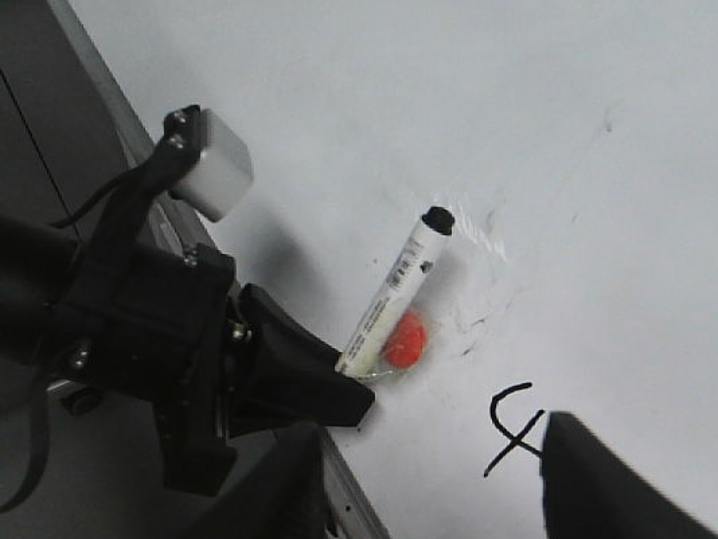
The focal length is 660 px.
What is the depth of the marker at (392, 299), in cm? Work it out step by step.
Real size ≈ 9.0 cm
Edges: (348, 376), (445, 209)
Size in pixels = sqrt((445 - 348)^2 + (376 - 209)^2) = 193 px
Depth = focal length * real size / size in pixels = 660 * 9.0 / 193 = 30.8 cm
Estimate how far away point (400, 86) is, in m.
0.380
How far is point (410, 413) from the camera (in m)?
0.333
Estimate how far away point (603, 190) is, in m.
0.301
